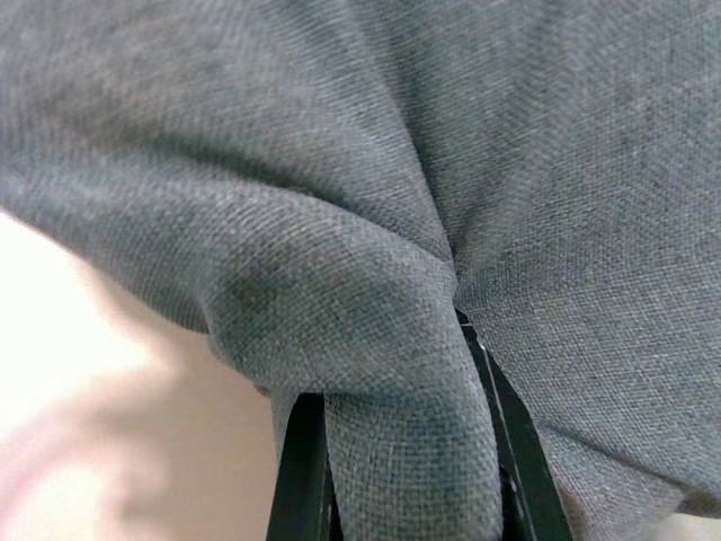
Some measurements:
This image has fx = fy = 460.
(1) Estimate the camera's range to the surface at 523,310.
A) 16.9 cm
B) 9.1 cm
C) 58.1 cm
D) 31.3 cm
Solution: B) 9.1 cm
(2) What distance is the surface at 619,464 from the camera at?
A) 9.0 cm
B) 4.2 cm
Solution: A) 9.0 cm
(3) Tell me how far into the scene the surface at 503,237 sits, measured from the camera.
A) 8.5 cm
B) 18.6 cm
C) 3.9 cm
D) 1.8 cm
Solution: A) 8.5 cm
